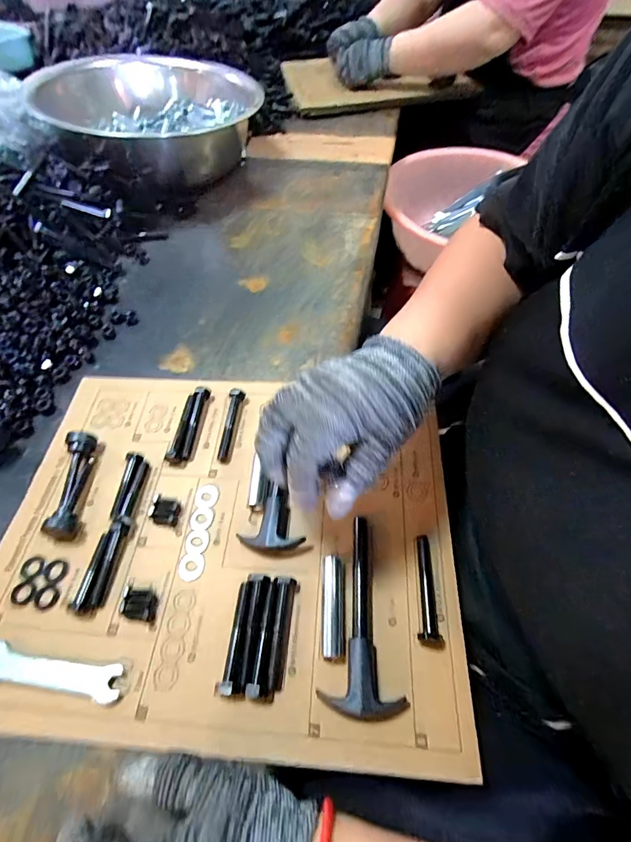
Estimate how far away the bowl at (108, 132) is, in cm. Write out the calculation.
Opposite edges: (22, 93), (263, 105)
Actual size ≈ 40.9 cm
Size in pixels = √((263 - 22)² + (105 - 93)²) = 241 px
Focal length ≈ 390 px
Distance = focal length · actual size / size in pixels = 390 · 40.9 / 241 = 66.2 cm
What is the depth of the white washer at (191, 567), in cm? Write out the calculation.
Opposite edges: (190, 553), (190, 582)
Actual size ≈ 2.3 cm
Size in pixels = 582 - 553 = 29 px
Distance = focal length · actual size / size in pixels = 390 · 2.3 / 29 = 30.9 cm
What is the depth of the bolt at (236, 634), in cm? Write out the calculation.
Opposite edges: (242, 583), (227, 698)
Actual size ≈ 8.3 cm
Size in pixels = √((242 - 227)² + (698 - 583)²) = 116 px
Distance = focal length · actual size / size in pixels = 390 · 8.3 / 116 = 27.9 cm
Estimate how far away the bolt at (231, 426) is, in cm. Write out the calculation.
Opposite edges: (238, 388), (223, 464)
Actual size ≈ 7.6 cm
Size in pixels = √((238 - 223)² + (464 - 388)²) = 77 px
Distance = focal length · actual size / size in pixels = 390 · 7.6 / 77 = 38.5 cm
